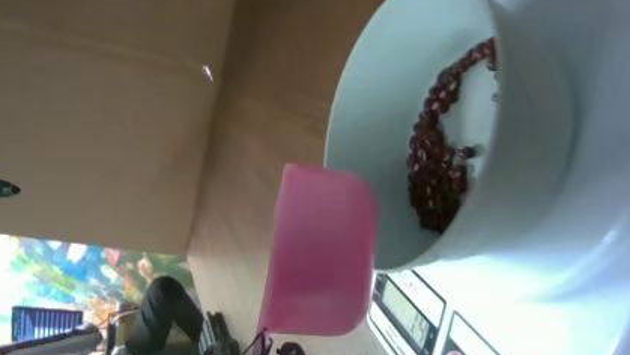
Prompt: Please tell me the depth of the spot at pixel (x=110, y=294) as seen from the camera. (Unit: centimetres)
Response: 266.7 centimeters.

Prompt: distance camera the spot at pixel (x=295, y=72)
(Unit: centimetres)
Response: 57.6 centimeters.

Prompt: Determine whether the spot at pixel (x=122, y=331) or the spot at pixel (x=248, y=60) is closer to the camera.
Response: The spot at pixel (x=248, y=60).

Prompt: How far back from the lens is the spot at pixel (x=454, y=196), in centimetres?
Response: 22.3 centimeters.

